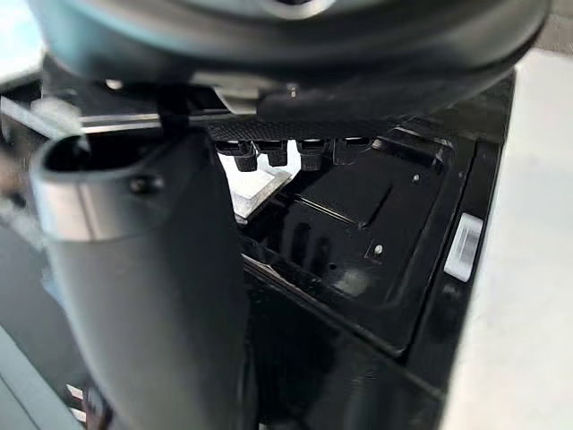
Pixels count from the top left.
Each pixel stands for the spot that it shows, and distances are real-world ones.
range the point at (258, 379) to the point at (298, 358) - 1.8 centimetres
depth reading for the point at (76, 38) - 4.2 centimetres
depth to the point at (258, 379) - 10.1 centimetres
